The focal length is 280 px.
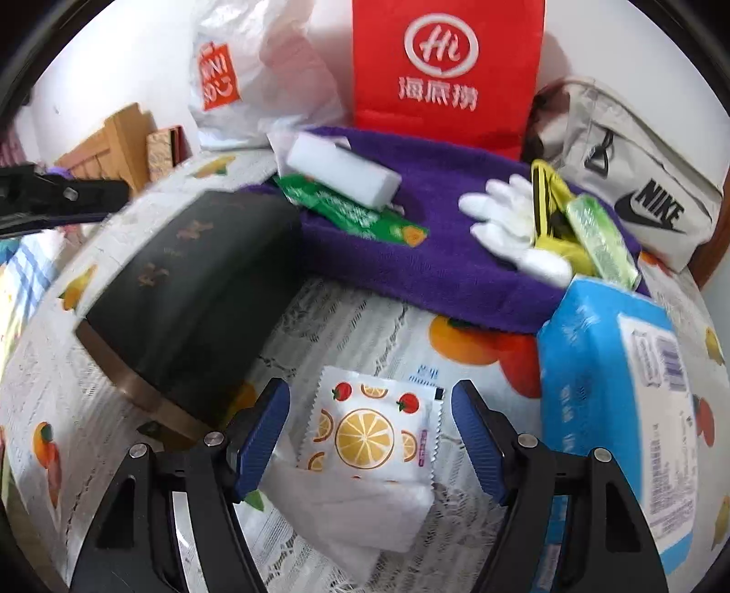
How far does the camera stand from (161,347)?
80 millimetres

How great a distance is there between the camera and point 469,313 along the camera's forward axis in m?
0.150

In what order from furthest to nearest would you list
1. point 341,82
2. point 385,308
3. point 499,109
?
1. point 341,82
2. point 499,109
3. point 385,308

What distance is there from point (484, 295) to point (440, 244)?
7.4 cm

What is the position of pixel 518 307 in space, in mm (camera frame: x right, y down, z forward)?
(82, -1, 141)

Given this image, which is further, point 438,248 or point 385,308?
point 438,248

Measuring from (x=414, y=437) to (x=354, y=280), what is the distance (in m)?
0.093

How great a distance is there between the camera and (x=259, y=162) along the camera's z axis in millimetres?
310

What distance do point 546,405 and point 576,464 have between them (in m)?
0.069

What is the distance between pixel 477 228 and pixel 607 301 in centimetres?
11.7

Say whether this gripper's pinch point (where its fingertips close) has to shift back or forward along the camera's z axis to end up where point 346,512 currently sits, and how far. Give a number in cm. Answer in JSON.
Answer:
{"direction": "back", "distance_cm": 3.0}

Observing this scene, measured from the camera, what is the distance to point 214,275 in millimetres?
101

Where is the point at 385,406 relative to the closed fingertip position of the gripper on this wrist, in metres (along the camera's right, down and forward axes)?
(0.006, 0.011, 0.004)

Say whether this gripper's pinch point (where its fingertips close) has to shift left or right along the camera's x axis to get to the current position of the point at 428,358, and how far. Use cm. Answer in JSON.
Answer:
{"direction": "right", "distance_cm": 3.0}

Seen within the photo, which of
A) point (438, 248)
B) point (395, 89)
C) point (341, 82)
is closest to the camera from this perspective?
point (438, 248)

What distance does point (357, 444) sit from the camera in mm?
121

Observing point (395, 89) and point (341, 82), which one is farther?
point (341, 82)

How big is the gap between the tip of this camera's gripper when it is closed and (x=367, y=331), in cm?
4.0

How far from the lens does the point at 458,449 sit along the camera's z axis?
0.392 feet

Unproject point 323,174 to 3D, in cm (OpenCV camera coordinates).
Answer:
(-3.4, -9.8, 18.5)

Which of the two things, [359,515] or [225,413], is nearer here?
[359,515]

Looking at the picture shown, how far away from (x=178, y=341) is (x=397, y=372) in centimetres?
10.6

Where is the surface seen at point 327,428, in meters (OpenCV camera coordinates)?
(-0.021, 0.057, 0.125)

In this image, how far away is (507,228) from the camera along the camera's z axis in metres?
0.187

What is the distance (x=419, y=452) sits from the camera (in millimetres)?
119

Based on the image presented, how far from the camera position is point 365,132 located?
27.6 centimetres

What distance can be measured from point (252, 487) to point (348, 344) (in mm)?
98
